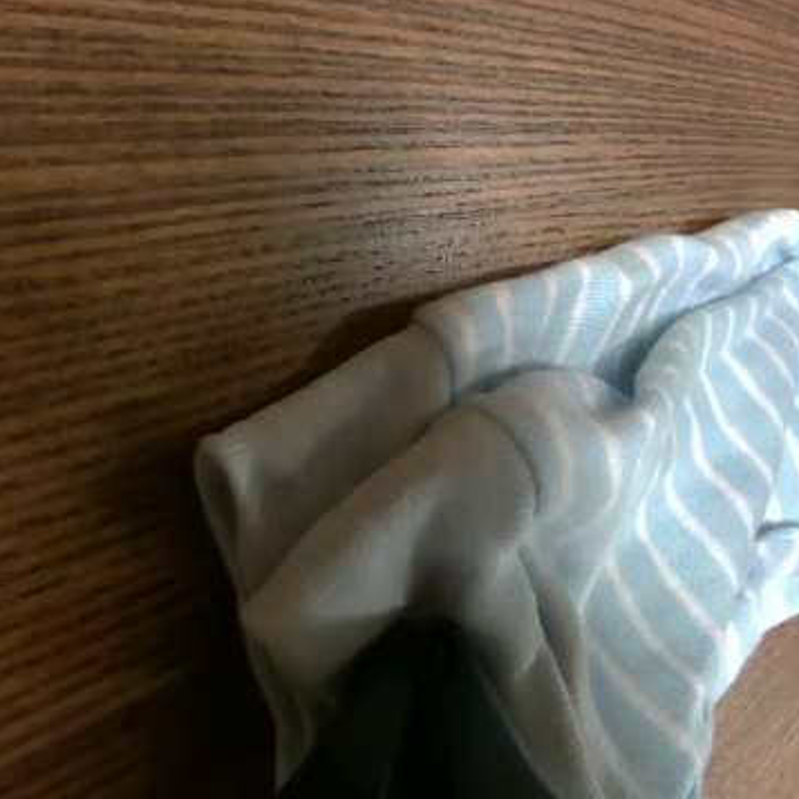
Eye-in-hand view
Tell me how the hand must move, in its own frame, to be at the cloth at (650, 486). 1.5 inches right / 0.1 inches up / 1.4 inches forward
